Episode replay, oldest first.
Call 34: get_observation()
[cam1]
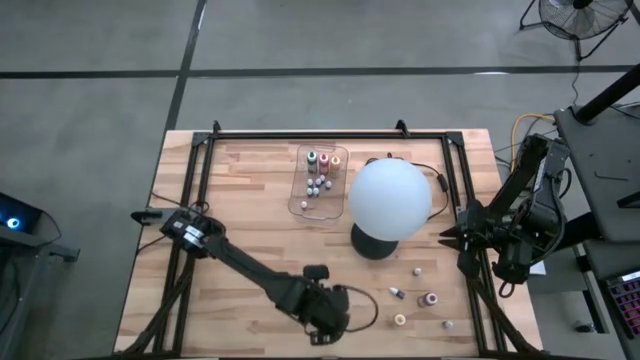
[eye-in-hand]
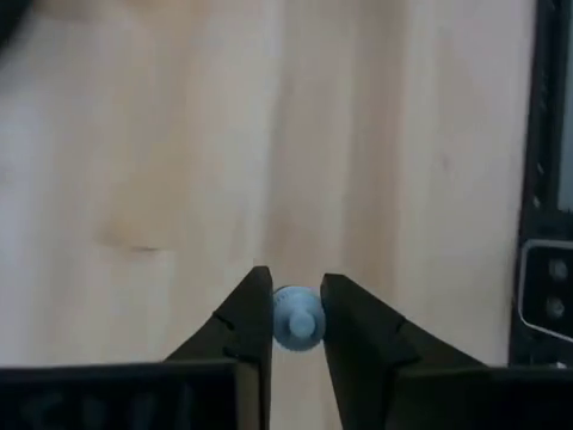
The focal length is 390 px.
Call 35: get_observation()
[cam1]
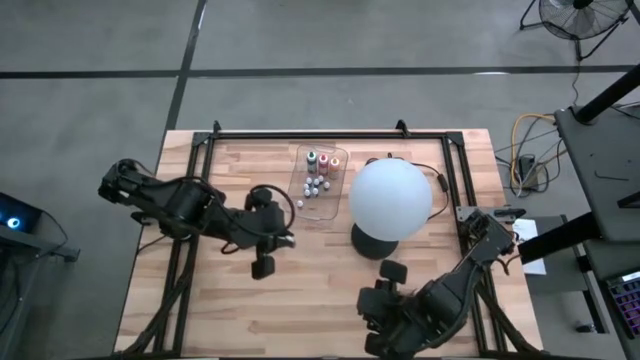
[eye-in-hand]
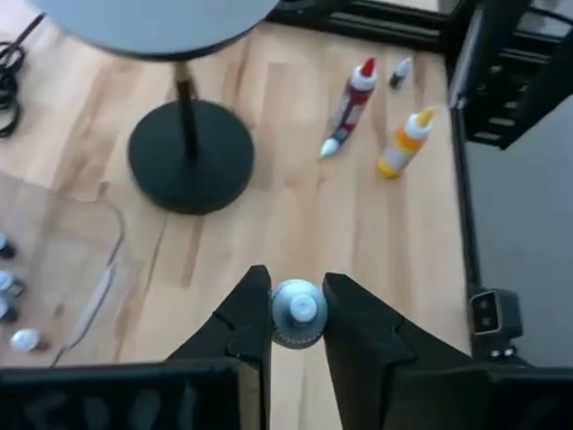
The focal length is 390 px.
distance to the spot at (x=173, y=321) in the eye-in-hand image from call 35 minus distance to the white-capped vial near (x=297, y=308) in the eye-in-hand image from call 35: 12.2 inches
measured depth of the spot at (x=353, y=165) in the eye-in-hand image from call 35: 20.4 inches
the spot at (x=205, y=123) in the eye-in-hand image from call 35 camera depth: 18.8 inches
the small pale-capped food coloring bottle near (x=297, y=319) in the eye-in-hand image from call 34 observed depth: 3.8 inches
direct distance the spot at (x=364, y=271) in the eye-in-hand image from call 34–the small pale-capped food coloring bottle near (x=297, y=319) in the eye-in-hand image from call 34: 4.8 inches
